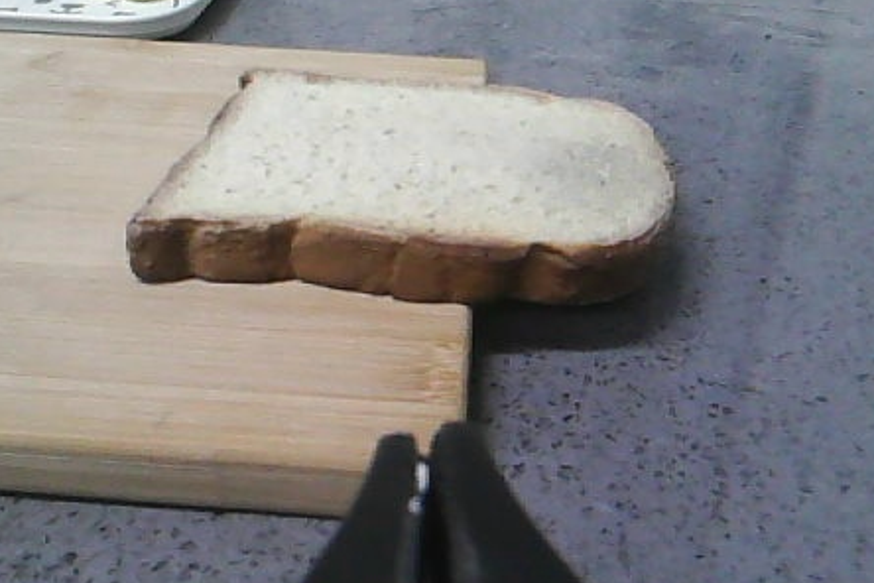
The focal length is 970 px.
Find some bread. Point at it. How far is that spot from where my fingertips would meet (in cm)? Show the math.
Where the fingertips would meet: at (443, 503), depth ≈ 11.7 cm
Bread: at (428, 192), depth ≈ 26.3 cm
Forward = object depth − fingertip depth = 26.3 − 11.7 = 14.6 cm
Right of the fingertips ≈ 0.0 cm
Down from the fingertips ≈ -4.4 cm
Straight-line distance = √(forward² + right² + down²) = √(14.6² + 0.0² + (-4.4)²) = 15.2 cm
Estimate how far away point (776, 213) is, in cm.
32.4
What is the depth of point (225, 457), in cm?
19.8
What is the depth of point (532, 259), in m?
0.242
